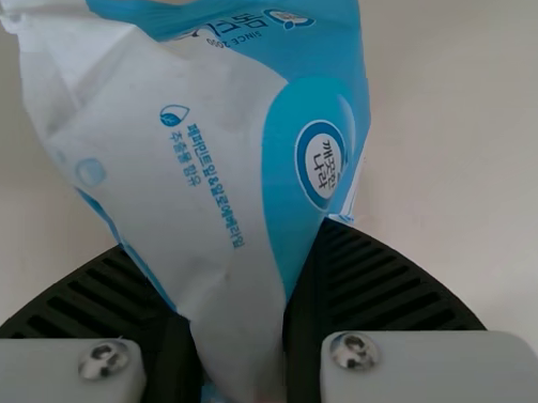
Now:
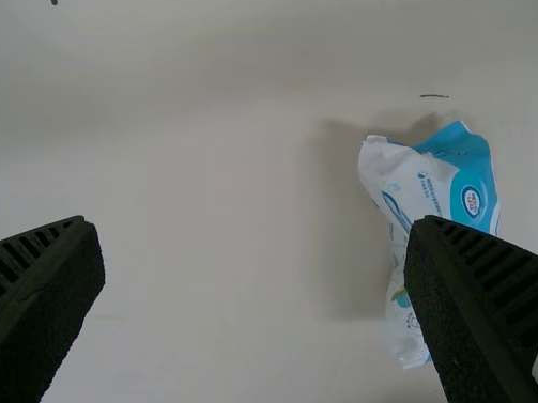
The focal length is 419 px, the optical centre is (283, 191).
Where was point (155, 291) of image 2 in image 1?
out of view
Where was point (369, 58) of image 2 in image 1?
out of view
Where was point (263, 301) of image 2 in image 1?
out of view
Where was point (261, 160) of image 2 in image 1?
out of view
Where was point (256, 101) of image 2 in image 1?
out of view
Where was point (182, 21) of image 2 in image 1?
out of view
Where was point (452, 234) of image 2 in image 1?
on the gripper
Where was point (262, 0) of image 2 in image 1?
out of view
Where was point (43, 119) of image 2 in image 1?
out of view
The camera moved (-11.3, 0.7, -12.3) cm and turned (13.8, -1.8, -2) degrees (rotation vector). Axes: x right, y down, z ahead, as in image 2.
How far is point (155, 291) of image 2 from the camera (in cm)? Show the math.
In image 1: out of view, so can't triangulate
Estimated depth: about 25.6 cm
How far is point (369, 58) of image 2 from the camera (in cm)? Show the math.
In image 1: out of view, so can't triangulate
Estimated depth: about 29.4 cm
